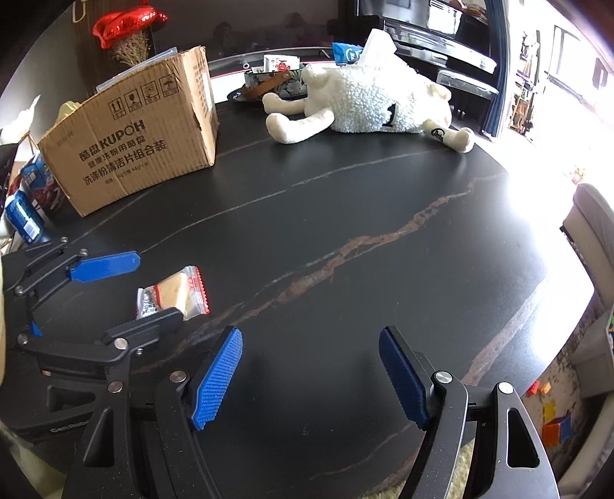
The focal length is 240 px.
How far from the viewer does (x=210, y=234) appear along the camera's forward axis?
0.195 metres

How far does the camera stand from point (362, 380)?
129 millimetres

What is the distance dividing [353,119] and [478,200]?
0.194m

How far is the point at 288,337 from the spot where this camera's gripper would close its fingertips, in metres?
0.024

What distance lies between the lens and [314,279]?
6.63 inches

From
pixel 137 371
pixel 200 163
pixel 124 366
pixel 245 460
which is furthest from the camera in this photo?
pixel 200 163

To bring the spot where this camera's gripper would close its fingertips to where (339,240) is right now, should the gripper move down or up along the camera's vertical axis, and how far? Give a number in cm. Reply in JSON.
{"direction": "up", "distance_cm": 5.5}

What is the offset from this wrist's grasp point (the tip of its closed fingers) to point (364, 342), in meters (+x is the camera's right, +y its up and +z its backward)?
(0.033, -0.013, -0.013)

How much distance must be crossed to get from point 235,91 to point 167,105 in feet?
1.141

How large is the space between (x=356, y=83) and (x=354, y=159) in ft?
0.368

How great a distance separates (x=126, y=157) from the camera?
195mm

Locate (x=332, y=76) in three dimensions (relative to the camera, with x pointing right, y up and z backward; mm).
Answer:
(30, 252, -244)

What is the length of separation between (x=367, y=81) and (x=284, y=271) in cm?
27.5

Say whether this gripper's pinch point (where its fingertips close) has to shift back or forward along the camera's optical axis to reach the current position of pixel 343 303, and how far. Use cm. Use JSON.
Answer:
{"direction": "forward", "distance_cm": 2.9}

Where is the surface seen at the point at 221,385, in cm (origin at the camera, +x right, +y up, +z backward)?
(-3.8, -5.2, -8.7)

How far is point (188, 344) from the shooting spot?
0.140m

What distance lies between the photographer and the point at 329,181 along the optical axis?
233 mm

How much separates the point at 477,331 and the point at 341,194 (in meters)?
0.173

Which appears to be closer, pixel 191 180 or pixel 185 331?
pixel 185 331

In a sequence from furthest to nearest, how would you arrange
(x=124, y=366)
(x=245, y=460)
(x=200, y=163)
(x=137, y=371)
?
(x=200, y=163)
(x=137, y=371)
(x=245, y=460)
(x=124, y=366)

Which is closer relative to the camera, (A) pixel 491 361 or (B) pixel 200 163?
(A) pixel 491 361

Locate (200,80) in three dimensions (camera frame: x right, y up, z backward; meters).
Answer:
(-0.129, 0.215, -0.192)

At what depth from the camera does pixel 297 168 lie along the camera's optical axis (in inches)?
9.78

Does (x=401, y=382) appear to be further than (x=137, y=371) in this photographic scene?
No

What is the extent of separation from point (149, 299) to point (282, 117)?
0.814 feet

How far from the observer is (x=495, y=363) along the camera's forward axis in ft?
0.408

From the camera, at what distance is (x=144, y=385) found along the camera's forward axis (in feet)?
0.394
